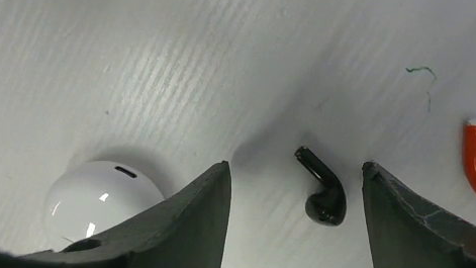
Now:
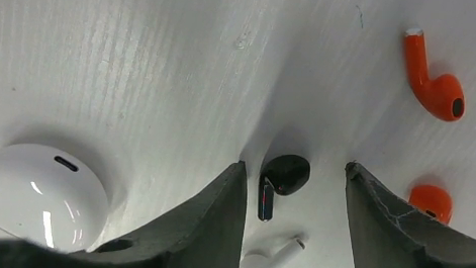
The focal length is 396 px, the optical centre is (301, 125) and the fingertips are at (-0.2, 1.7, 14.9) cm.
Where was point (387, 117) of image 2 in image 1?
[437, 195]
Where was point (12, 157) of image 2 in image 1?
[90, 171]
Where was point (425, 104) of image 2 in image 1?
out of view
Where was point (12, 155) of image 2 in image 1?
[90, 170]
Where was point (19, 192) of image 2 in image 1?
[87, 204]
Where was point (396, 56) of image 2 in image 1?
[455, 142]
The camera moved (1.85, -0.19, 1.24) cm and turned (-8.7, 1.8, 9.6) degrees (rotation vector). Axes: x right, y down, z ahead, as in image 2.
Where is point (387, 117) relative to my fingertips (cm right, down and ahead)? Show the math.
Match in image 1: (437, 195)
Lens distortion: small
Corrected for the turn = (437, 195) rotated by (8.7, -1.8, -9.6) degrees = (426, 112)
Parallax in x = 426 - 387 = 39 px
Pixels from centre = 426 - 301 = 125 px
Depth = (focal length · move right - pixels from centre · move ahead) / parallax = (396 · 1.85 - 125 · 1.24) / 39 = (732.6 - 155) / 39 = 577.6 / 39 = 14.8 cm
Right of the camera = (x - centre x) · depth / focal length = (387 - 301) · 14.8 / 396 = 3.2 cm
Down from the camera = (y - centre y) · depth / focal length = (117 - 125) · 14.8 / 396 = -0.3 cm
From the fingertips = (right, down, depth) - fingertips = (3.2, -0.3, 14.8) - (-0.2, 1.7, 14.9) = (3.4, -2.0, -0.1) cm
Would closing now pinch that exact spot? maybe
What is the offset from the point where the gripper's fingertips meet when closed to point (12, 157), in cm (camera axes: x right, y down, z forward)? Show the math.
Match in image 1: (90, 171)
Lens distortion: small
Corrected for the turn = (90, 171) rotated by (8.7, -1.8, -9.6) degrees = (82, 147)
Parallax in x = 82 - 12 = 70 px
Pixels from centre = 82 - 301 = -219 px
Depth = (focal length · move right - pixels from centre · move ahead) / parallax = (396 · 1.85 - (-219) · 1.24) / 70 = (732.6 - (-271.56)) / 70 = 1004.16 / 70 = 14.3 cm
Right of the camera ≈ -10.6 cm
Down from the camera ≈ 1.2 cm
From the fingertips = (right, down, depth) - fingertips = (-10.6, 1.2, 14.3) - (-0.2, 1.7, 14.9) = (-10.4, -0.5, -0.6) cm
Would closing now pinch that exact spot? no
